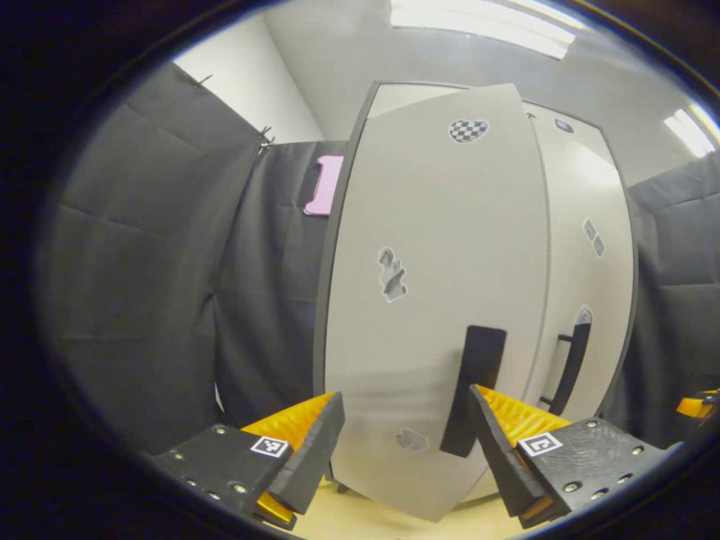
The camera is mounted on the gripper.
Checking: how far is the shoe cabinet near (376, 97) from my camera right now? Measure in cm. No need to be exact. 37 cm
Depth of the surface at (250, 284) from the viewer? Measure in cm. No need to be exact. 94 cm
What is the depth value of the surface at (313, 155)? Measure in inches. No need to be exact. 40 in
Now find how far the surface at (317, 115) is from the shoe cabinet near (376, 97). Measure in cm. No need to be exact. 223 cm
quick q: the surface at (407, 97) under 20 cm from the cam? no
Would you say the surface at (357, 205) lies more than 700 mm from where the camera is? no
